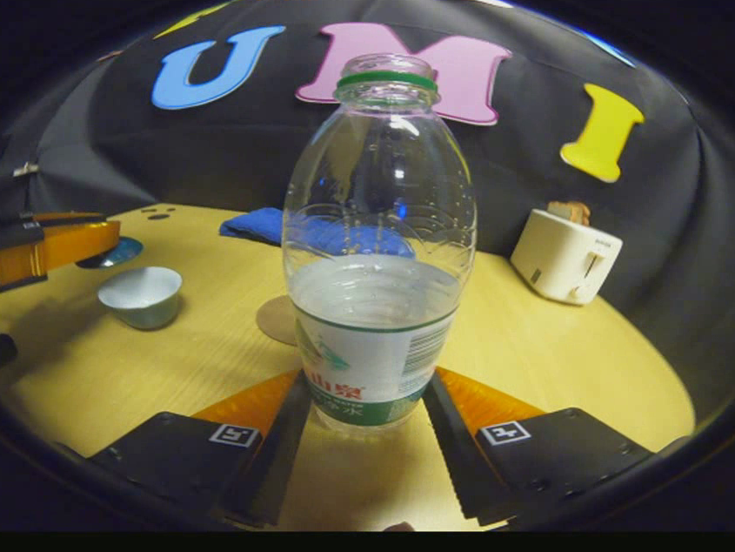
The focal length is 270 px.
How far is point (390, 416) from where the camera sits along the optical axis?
0.379 ft

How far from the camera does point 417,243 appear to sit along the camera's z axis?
0.077 m

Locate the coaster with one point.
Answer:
(277, 318)

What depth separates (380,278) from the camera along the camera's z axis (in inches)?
3.15

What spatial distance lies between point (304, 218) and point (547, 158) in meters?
0.595

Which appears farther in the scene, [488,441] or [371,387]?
[371,387]

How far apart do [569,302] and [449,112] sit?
0.494 m

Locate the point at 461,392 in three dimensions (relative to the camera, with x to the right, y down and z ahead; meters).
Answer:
(0.047, 0.064, 0.111)

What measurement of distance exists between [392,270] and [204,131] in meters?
0.713

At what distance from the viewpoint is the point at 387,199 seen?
0.072m

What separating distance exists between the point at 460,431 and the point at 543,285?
46.6cm

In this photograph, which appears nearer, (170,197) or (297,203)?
(297,203)

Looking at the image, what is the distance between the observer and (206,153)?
508 mm

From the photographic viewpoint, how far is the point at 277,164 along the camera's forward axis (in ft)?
1.741

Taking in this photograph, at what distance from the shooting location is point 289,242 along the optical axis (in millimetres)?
88

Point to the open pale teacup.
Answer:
(142, 295)

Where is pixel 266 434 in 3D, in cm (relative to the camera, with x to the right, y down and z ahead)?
(-3.8, 6.6, 7.5)

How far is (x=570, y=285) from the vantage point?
393 mm

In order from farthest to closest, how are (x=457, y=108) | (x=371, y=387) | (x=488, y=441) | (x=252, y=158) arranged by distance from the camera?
(x=252, y=158) > (x=457, y=108) > (x=371, y=387) > (x=488, y=441)
